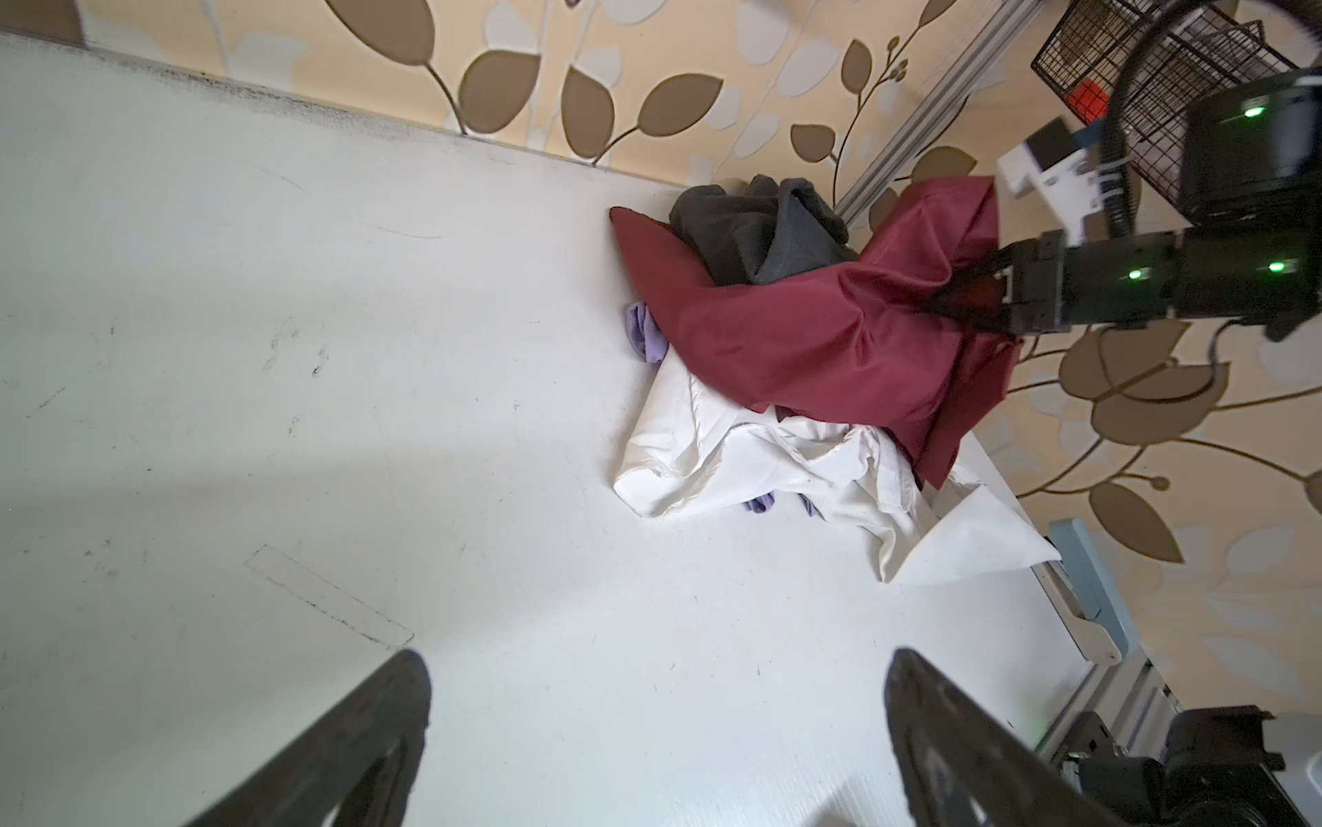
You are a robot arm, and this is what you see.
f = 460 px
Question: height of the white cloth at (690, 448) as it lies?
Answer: approx. 7.5 centimetres

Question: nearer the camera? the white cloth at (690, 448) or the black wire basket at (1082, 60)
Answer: the white cloth

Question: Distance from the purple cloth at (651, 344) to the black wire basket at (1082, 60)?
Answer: approx. 58.1 centimetres

